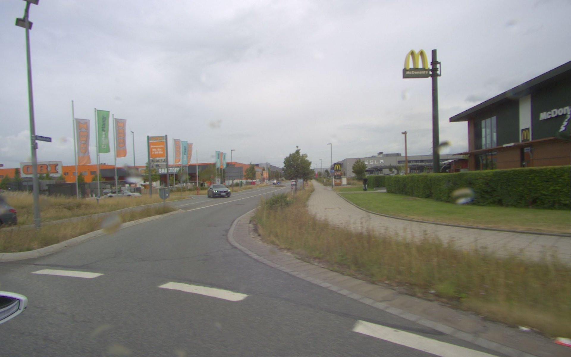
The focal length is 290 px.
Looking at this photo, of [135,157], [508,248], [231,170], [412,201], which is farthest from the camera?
[231,170]

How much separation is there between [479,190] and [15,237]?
16.6 meters

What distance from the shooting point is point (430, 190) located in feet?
57.4

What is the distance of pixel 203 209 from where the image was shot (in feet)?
62.7

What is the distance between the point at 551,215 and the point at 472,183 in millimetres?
4015

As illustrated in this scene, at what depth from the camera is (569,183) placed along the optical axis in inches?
414

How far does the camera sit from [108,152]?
31.7m

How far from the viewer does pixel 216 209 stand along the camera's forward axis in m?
18.6

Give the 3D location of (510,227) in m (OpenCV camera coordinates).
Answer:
(6.04, 1.11, 7.86)

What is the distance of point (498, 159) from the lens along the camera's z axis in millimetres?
34707

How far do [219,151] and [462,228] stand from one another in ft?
245

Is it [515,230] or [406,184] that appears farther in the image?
[406,184]

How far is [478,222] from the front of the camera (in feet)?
29.4

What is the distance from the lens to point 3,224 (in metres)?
9.60

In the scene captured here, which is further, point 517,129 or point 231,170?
point 231,170

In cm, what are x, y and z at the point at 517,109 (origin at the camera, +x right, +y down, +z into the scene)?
(2473, -765, 3115)

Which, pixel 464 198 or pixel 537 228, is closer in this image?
pixel 537 228

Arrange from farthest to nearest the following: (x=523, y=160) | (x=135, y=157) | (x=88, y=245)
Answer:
(x=135, y=157)
(x=523, y=160)
(x=88, y=245)

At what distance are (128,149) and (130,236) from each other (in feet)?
97.1

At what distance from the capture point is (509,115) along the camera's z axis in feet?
107

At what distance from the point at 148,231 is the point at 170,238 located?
2067 millimetres

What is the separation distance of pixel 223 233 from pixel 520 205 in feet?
38.9

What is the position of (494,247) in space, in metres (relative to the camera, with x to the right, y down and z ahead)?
(4.38, 1.28, 6.12)
